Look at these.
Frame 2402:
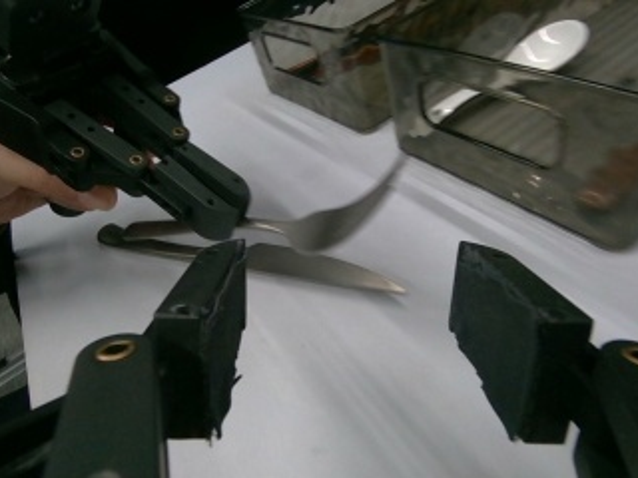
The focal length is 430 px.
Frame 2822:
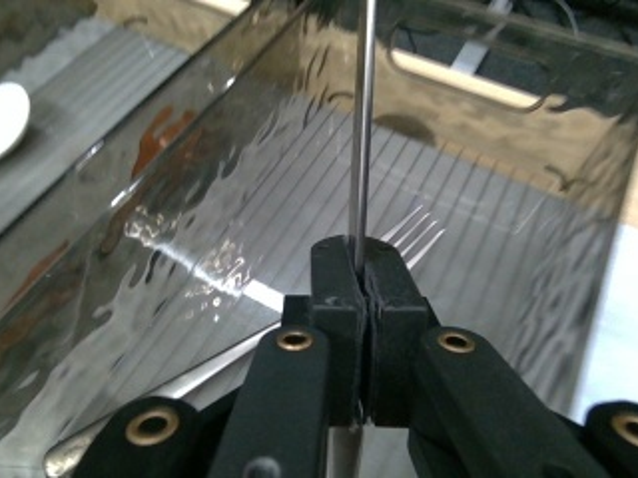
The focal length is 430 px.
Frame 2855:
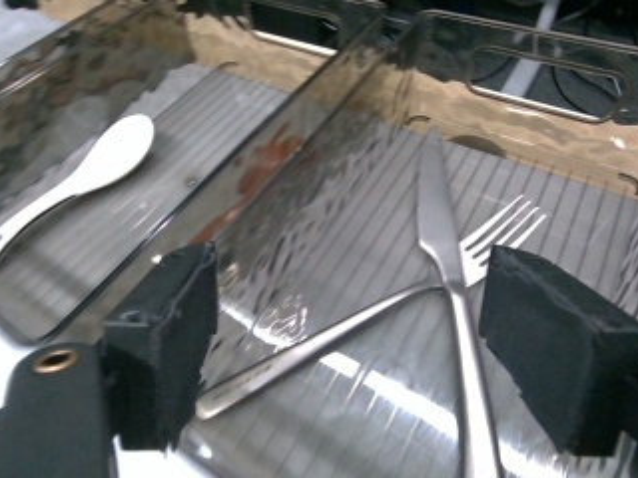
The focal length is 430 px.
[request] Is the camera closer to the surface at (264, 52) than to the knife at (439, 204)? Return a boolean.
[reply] false
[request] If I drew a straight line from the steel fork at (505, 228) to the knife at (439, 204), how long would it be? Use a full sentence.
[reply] The distance from the steel fork at (505, 228) to the knife at (439, 204) is 0.039 m.
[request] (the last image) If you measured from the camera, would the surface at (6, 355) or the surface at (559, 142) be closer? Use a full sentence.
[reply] From the camera's viewpoint, the closer of the surface at (6, 355) and the surface at (559, 142) is the surface at (6, 355).
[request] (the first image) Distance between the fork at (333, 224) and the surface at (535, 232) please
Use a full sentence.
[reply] The Euclidean distance from the fork at (333, 224) to the surface at (535, 232) measures 0.099 m.
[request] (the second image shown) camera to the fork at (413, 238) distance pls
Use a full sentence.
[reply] From the lens, the fork at (413, 238) is about 0.225 m away.
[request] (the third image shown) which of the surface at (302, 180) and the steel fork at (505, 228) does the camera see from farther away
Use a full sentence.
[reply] Of the surface at (302, 180) and the steel fork at (505, 228), the more distant from the viewpoint is the steel fork at (505, 228).
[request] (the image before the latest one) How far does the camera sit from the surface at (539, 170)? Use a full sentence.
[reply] In camera coordinates, the surface at (539, 170) has a depth of 0.241 m.
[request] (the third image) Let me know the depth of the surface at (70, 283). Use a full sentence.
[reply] The camera sees the surface at (70, 283) at a depth of 0.247 m.
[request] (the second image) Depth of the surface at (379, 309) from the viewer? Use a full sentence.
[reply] The z-distance from the camera to the surface at (379, 309) is 0.077 m.
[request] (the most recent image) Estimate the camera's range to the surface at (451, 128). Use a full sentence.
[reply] The surface at (451, 128) has a depth from the camera of 0.297 m.
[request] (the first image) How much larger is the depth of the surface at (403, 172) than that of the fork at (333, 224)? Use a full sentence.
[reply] The distance from the camera to the surface at (403, 172) exceeds that to the fork at (333, 224) by 0.068 m.
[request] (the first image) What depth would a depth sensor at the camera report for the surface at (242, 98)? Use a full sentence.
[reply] The surface at (242, 98) lies at roughly 0.425 m from the camera.
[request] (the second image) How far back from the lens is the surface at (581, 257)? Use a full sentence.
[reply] From the lens, the surface at (581, 257) is about 0.158 m away.
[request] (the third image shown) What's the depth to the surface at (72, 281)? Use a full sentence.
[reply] The distance between the camera and the surface at (72, 281) comes out to 0.247 m.
